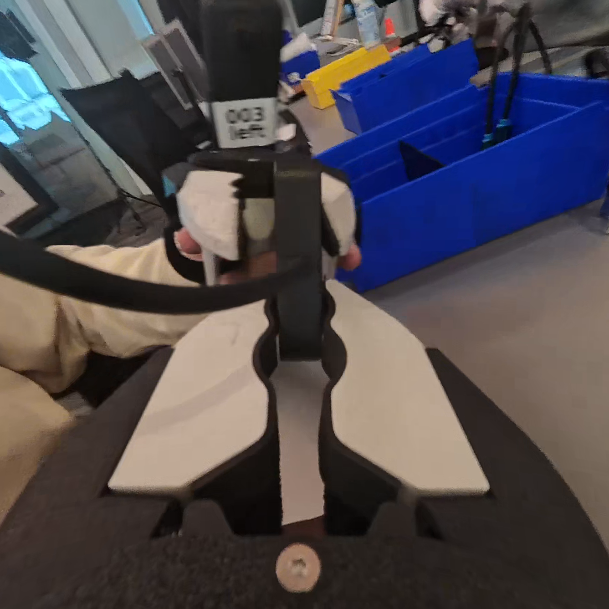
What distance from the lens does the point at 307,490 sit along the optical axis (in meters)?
0.253

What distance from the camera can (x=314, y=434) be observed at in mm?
288

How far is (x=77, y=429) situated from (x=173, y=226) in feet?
0.679

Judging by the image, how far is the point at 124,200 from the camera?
4599 millimetres

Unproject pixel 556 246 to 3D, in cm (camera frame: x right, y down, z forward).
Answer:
(23.7, -5.4, 34.9)

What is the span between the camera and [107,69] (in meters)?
4.544

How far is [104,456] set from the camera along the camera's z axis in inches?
2.62

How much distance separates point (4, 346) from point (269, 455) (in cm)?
41.6

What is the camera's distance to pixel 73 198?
14.686 feet

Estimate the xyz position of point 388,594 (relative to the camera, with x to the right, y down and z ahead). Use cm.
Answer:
(1.1, 3.7, 4.6)

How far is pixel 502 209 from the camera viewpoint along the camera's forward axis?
366 mm

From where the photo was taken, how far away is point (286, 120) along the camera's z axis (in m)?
1.459

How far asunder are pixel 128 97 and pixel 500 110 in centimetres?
125.7

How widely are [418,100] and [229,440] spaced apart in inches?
38.23

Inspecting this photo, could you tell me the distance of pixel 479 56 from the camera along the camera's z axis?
997 mm

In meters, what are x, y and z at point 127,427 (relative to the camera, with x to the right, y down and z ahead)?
(-0.035, 0.025, 0.072)
